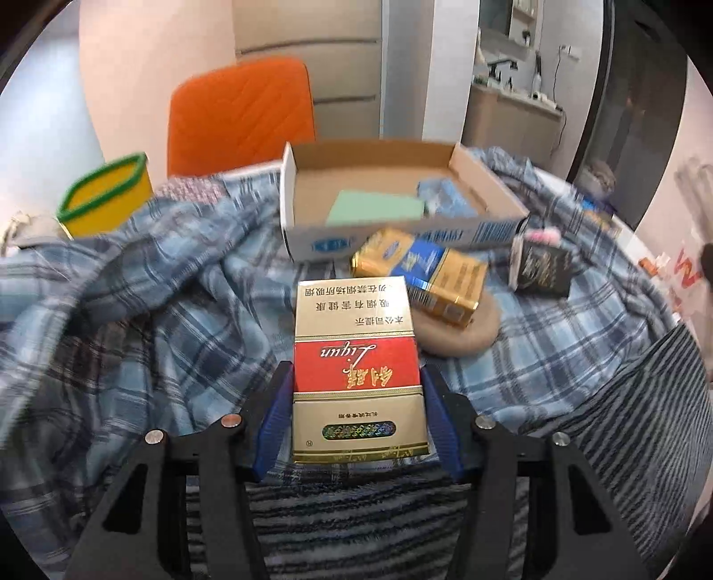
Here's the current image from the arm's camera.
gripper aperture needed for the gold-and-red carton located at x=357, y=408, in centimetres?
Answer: About 5.3 centimetres, judging by the image.
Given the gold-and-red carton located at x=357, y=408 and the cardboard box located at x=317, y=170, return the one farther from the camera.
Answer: The cardboard box is the more distant one.
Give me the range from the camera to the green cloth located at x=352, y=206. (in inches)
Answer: About 10.8 inches.
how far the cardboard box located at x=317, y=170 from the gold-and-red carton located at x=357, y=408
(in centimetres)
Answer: Looks like 31.7 centimetres.
